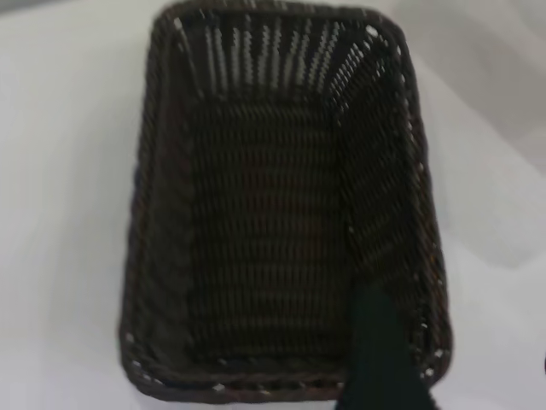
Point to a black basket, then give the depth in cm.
<281, 213>, 45.9 cm
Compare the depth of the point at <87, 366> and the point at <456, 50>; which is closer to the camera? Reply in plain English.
The point at <87, 366>.
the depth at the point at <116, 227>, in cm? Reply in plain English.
The depth is 44.7 cm.
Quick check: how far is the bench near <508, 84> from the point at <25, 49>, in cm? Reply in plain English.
I can't tell, because I don't see any bench.
